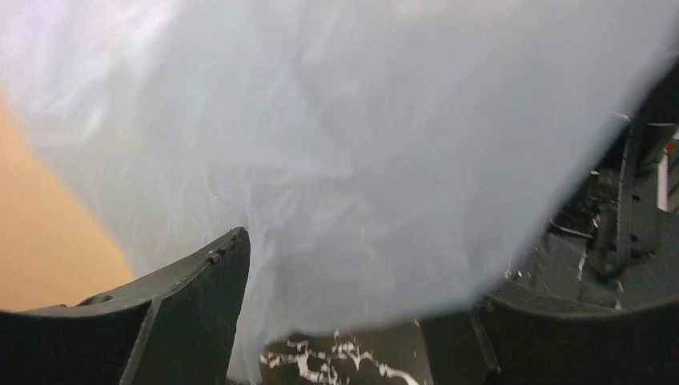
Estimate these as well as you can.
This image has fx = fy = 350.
From the camera's point of view, which is nearer: pixel (622, 61) or pixel (92, 357)? -> pixel (92, 357)
Depth of pixel (676, 160) from the viewer? -> around 29.2 centimeters
pixel (366, 346) further than 32 centimeters from cam
Yes or no? -> no
Please tell me the depth of pixel (616, 280) as seen from the camera. -> around 24.1 centimeters
For this image, determine the depth of pixel (122, 293). -> around 7.9 centimeters
Report the depth value at pixel (644, 153). -> around 27.1 centimeters
